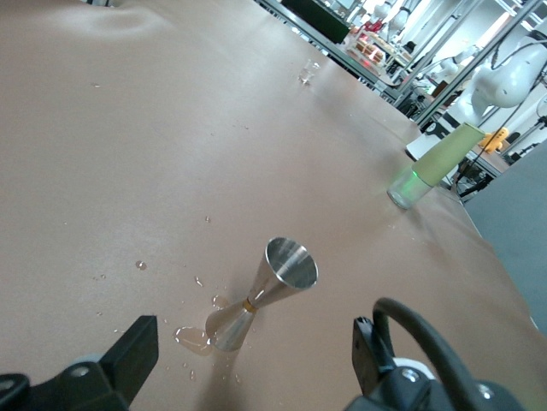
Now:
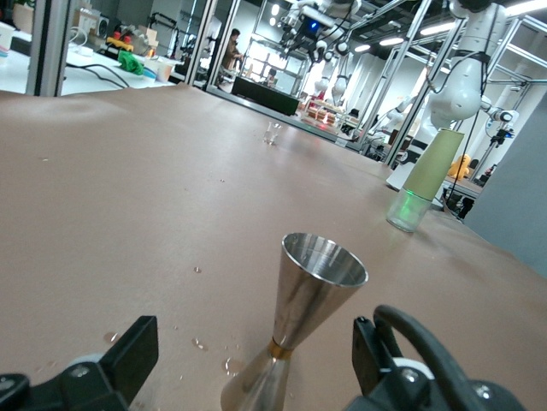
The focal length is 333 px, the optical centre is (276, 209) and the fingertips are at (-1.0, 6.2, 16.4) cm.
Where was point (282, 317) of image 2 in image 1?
[255, 290]
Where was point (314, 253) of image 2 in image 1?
[290, 251]
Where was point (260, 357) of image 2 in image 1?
[236, 306]
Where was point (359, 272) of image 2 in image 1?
[313, 278]
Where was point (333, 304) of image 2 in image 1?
[289, 296]
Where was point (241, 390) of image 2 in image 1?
[220, 321]
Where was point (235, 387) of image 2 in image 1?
[216, 317]
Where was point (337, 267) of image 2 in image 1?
[302, 267]
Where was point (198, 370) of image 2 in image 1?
[195, 299]
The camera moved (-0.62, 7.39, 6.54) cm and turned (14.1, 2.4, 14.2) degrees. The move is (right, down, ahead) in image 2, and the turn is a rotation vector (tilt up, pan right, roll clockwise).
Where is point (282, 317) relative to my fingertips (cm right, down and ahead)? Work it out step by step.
Match in image 1: (255, 290)
Lens distortion: small
Corrected for the turn = (255, 290) rotated by (-14.1, -2.4, -14.2) degrees = (272, 389)
Shift in y = 389 - 317 = 72 px
Pixels from centre = 389 - 209 = 180 px
Depth = (focal length * move down - pixels from centre * move ahead) / shift = (333 * 7.39 - 180 * 6.54) / 72 = (2460.87 - 1177.2) / 72 = 1283.67 / 72 = 17.8 cm
Right of the camera = (x - centre x) * depth / focal length = (282 - 276) * 17.8 / 333 = 0.3 cm
Down from the camera = (y - centre y) * depth / focal length = (317 - 209) * 17.8 / 333 = 5.8 cm
Offset = (right, down, depth) - fingertips = (0.3, 5.8, 17.8) - (-1.0, 6.2, 16.4) = (1.3, -0.4, 1.4) cm
Would the fingertips close on that exact spot? maybe
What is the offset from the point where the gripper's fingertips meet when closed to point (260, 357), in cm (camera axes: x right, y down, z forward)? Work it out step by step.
Match in image 1: (236, 306)
Lens distortion: small
Corrected for the turn = (236, 306) rotated by (-14.1, -2.4, -14.2) degrees = (255, 414)
Shift in y = 414 - 357 = 57 px
Pixels from centre = 414 - 209 = 205 px
Depth = (focal length * move down - pixels from centre * move ahead) / shift = (333 * 7.39 - 205 * 6.54) / 57 = (2460.87 - 1340.7) / 57 = 1120.17 / 57 = 19.7 cm
Right of the camera = (x - centre x) * depth / focal length = (260 - 276) * 19.7 / 333 = -0.9 cm
Down from the camera = (y - centre y) * depth / focal length = (357 - 209) * 19.7 / 333 = 8.8 cm
Offset = (right, down, depth) - fingertips = (-0.9, 8.8, 19.7) - (-1.0, 6.2, 16.4) = (0.1, 2.6, 3.3) cm
Would the fingertips close on that exact spot? no
